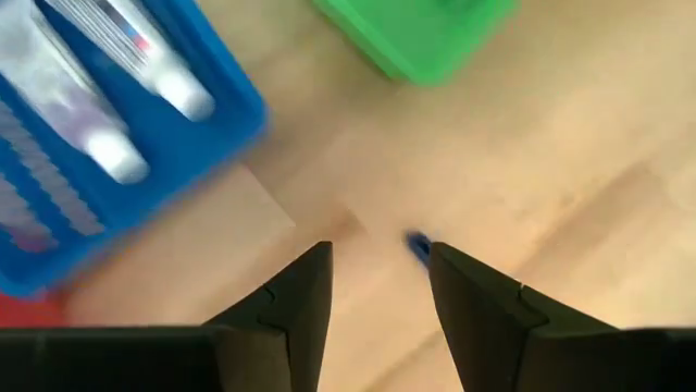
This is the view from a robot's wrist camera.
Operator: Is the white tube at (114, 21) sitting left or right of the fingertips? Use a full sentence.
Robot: The side of the gripper that the white tube at (114, 21) is on is the left.
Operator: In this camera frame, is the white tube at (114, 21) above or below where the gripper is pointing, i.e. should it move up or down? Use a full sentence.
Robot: To face the white tube at (114, 21) head-on, the arm should shift in its camera frame up.
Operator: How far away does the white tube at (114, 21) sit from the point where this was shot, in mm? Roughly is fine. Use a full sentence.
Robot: Relative to the camera, the white tube at (114, 21) sits at a depth of 149 millimeters.
